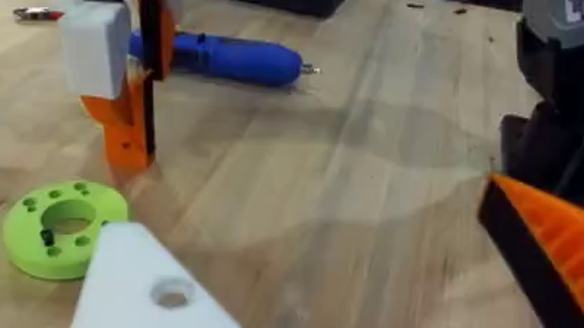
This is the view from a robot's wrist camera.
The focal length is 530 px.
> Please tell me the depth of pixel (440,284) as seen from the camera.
Looks like 39cm.
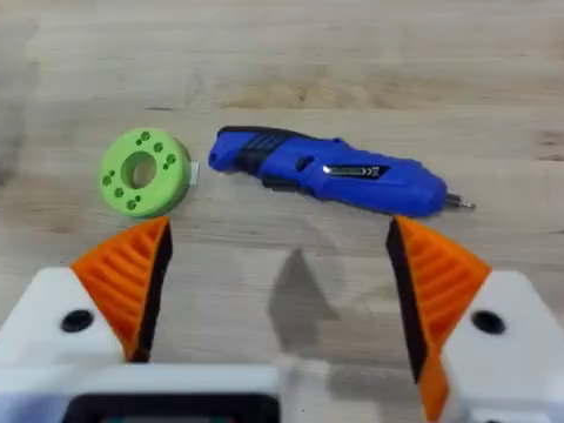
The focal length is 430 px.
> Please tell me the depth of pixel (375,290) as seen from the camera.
Looks like 37cm.
